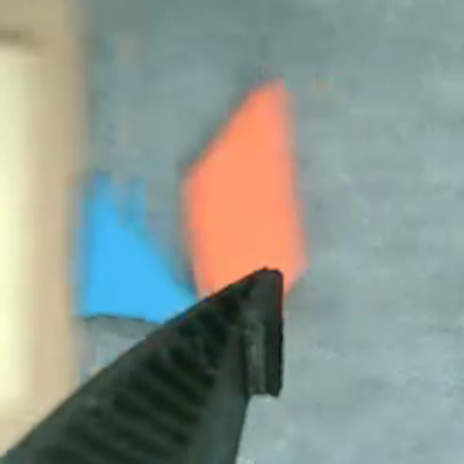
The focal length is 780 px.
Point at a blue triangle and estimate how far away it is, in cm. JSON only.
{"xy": [118, 255], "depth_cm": 20.0}
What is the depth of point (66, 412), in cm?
9.0
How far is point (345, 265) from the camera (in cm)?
20.8
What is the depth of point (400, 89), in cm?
20.7
